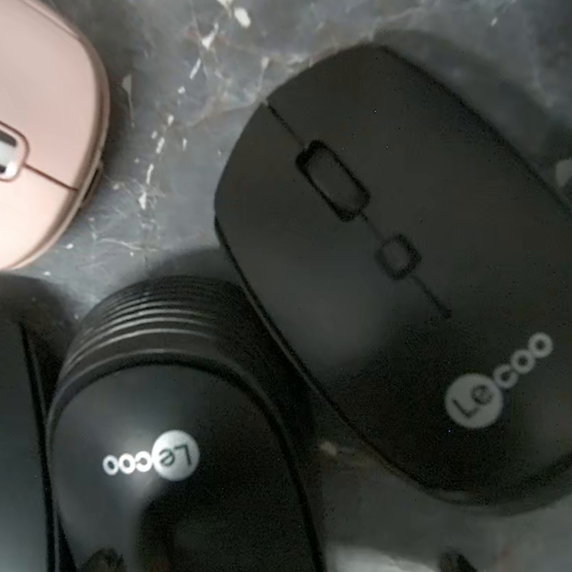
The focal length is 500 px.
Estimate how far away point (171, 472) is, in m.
0.101
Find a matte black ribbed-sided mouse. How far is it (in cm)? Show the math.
Location: (192, 484)
Opposite edges: (56, 510), (314, 483)
Size in the image = sqrt((314 - 56)**2 + (510 - 483)**2) = 259 px
Real size ~ 5.7 cm
Distance = focal length * real size / size in the image = 500 * 5.7 / 259 = 11.0 cm
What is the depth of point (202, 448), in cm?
10.1
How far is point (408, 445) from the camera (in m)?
0.092
